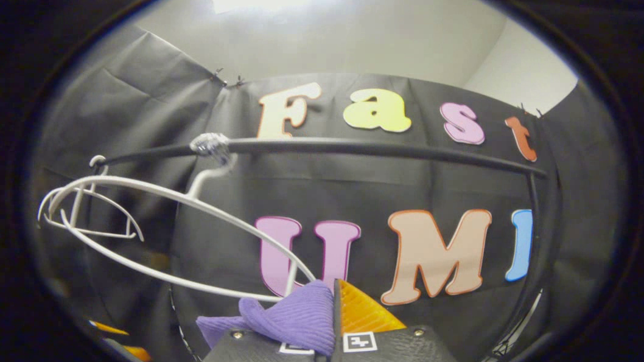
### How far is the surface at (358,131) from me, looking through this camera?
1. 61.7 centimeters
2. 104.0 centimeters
1

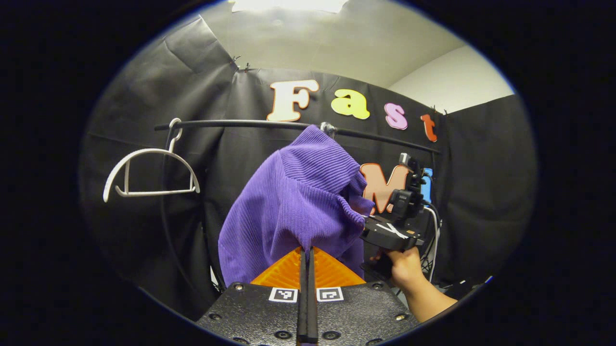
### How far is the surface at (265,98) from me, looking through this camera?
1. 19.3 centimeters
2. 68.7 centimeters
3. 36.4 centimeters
2

